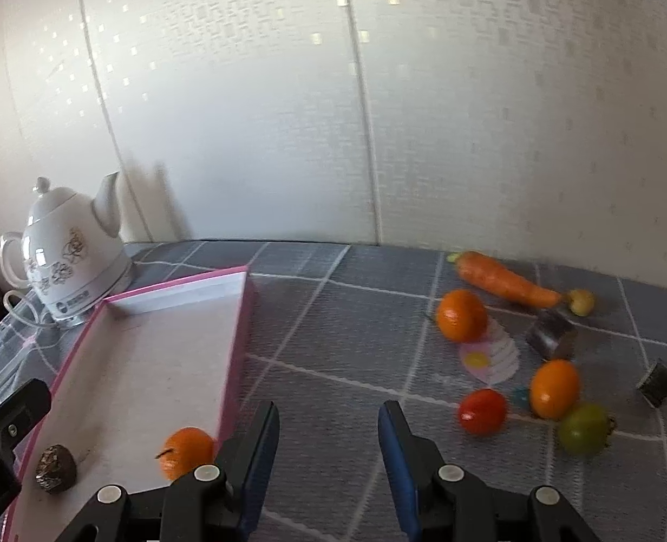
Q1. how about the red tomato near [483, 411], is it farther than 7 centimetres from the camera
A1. Yep

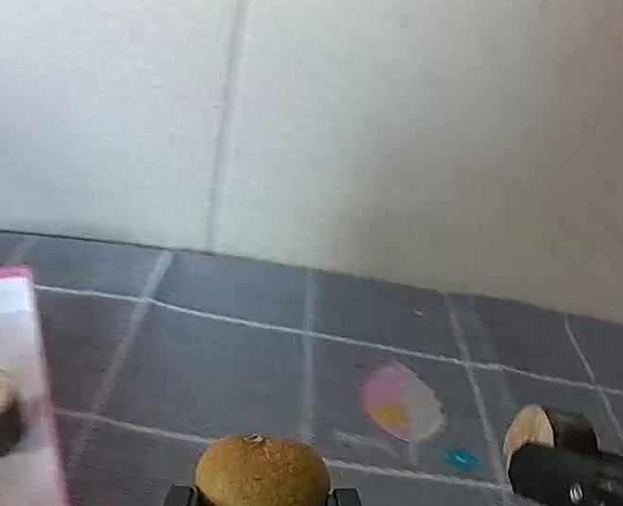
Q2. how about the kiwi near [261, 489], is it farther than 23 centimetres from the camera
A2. Nope

